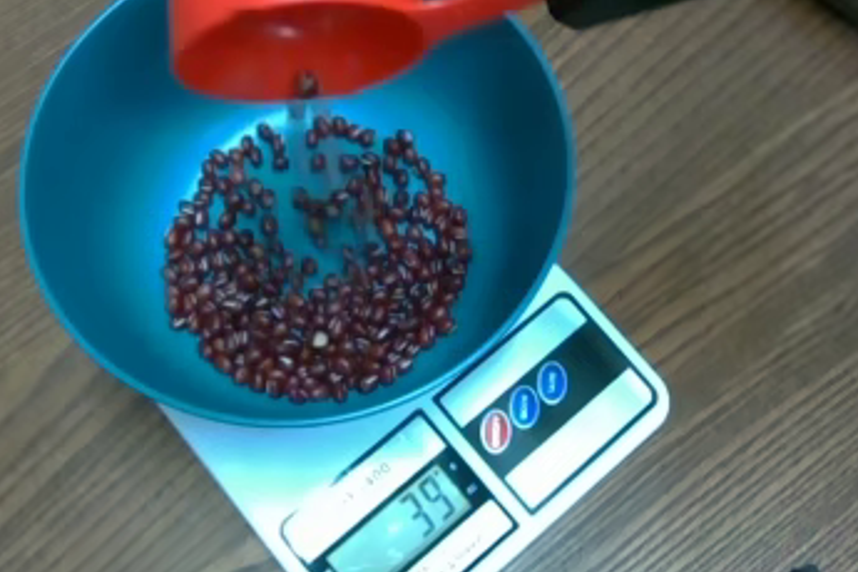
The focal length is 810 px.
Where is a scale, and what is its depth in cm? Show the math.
Pixel: (583, 426)
Edge pixels: (266, 547), (587, 296)
Size in the image = sqrt((587 - 266)^2 + (547 - 296)^2) = 407 px
Physical size ≈ 15.3 cm
Distance from the camera = focal length * physical size / size in the image = 810 * 15.3 / 407 = 30.4 cm
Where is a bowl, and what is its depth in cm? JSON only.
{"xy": [85, 165], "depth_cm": 27.0}
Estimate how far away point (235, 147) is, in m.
0.313
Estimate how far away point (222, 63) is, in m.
0.198
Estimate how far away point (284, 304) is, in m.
0.289
